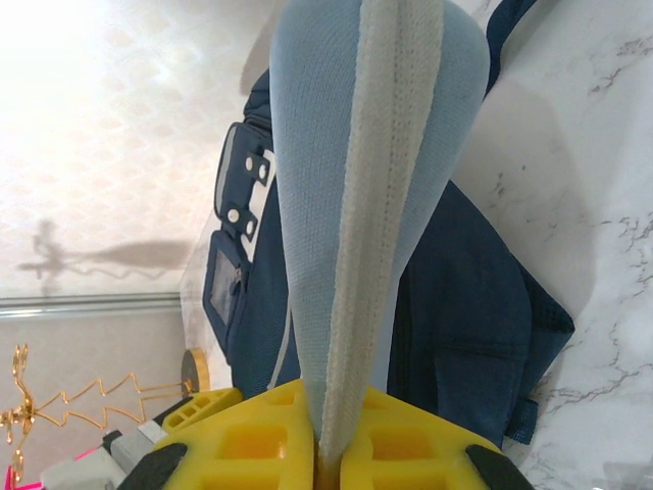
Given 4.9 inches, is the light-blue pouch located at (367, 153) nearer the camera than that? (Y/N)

Y.

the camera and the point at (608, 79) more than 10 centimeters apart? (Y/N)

Y.

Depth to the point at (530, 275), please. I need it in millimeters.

235 millimeters.

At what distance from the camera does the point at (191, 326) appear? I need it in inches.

35.5 inches.

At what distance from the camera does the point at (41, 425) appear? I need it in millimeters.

787 millimeters.

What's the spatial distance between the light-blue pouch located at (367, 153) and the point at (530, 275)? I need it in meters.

0.215 meters.

